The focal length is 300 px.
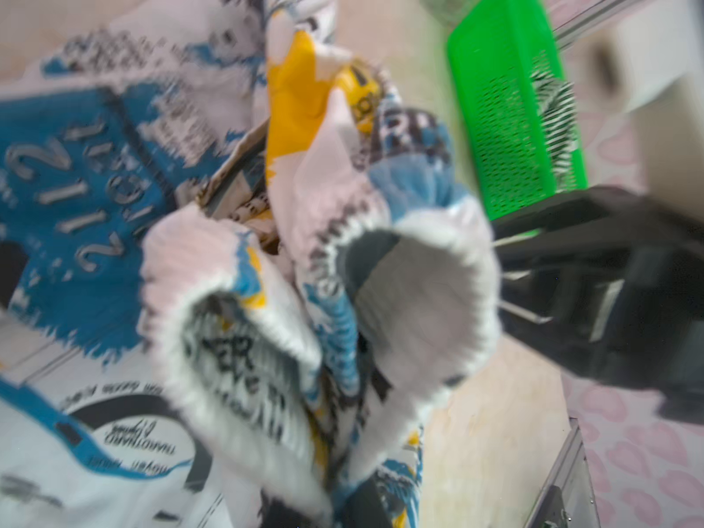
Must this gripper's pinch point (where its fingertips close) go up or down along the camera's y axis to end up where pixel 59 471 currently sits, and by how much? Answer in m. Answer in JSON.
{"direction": "down", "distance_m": 0.033}

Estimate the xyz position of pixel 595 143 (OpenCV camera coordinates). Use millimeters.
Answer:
(477, -222, 627)

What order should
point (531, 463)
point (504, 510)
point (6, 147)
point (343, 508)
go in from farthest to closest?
1. point (531, 463)
2. point (504, 510)
3. point (6, 147)
4. point (343, 508)

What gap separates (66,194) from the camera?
12.2 centimetres

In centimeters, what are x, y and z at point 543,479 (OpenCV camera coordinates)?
(29.5, 31.4, 48.8)

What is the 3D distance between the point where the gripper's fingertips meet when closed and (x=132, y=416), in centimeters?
11.0

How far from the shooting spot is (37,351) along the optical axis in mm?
115

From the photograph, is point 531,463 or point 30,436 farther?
point 531,463

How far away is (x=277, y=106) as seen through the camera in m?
0.092

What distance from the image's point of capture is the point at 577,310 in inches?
5.64

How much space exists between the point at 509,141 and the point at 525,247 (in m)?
0.341

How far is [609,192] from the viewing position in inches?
6.14

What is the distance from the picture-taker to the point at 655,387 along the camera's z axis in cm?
13.1

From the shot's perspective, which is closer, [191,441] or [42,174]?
[42,174]

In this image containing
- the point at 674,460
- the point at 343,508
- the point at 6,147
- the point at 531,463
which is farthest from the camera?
the point at 674,460

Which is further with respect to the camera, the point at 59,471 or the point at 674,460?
the point at 674,460

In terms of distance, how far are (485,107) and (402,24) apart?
156 millimetres

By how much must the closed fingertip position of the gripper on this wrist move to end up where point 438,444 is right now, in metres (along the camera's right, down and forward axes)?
(0.097, 0.122, 0.218)

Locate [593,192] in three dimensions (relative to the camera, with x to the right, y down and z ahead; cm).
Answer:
(12.0, -3.3, 15.9)

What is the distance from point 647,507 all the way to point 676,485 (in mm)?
70

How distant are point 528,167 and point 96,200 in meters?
0.456

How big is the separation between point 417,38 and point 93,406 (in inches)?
19.26

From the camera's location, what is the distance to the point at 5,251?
110mm

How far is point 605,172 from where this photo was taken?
2.040 feet

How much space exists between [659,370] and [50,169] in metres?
0.267

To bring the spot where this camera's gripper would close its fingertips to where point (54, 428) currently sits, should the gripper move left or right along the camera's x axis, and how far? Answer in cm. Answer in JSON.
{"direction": "left", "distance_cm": 11.9}

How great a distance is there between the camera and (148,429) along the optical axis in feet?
0.461
